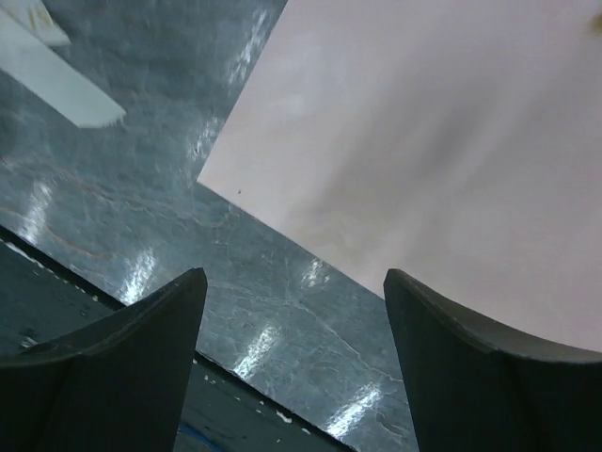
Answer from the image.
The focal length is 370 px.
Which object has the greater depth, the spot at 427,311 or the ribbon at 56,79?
the ribbon at 56,79

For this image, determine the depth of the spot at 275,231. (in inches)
~7.9 inches

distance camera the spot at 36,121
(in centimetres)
~20.2 centimetres

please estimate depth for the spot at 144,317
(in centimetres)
~9.6 centimetres

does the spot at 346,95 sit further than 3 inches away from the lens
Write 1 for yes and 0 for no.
1

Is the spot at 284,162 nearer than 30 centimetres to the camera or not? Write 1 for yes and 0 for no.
1

